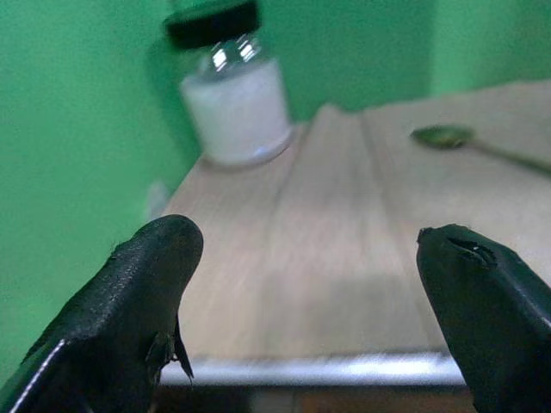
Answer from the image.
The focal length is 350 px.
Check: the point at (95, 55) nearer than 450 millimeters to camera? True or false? true
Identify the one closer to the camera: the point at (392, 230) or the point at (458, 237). the point at (458, 237)
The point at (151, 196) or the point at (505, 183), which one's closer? the point at (505, 183)
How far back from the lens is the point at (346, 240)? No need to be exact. approximately 260 millimeters
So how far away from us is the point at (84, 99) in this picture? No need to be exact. approximately 277 millimeters
